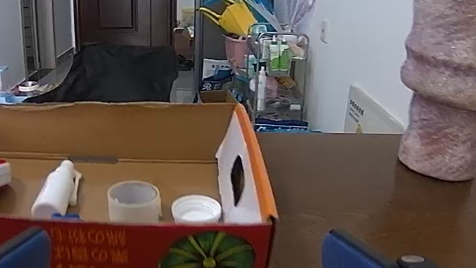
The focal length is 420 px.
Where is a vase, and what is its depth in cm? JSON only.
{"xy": [457, 45], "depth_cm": 36.6}
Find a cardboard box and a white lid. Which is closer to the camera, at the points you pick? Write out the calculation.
Cardboard box: at (187, 149), depth ≈ 46.3 cm
White lid: at (194, 208), depth ≈ 35.1 cm
Depths: 35.1 < 46.3
Answer: white lid
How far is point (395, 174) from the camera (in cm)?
44.4
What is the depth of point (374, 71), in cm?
123.2
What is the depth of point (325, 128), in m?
1.698
